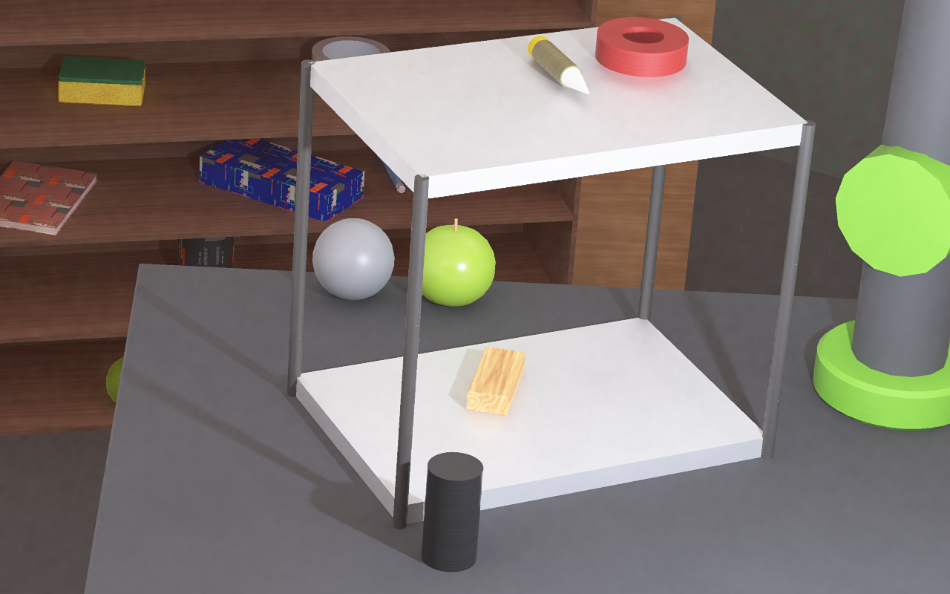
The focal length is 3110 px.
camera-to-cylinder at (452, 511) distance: 7 ft
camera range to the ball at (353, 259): 8 ft
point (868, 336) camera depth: 8 ft
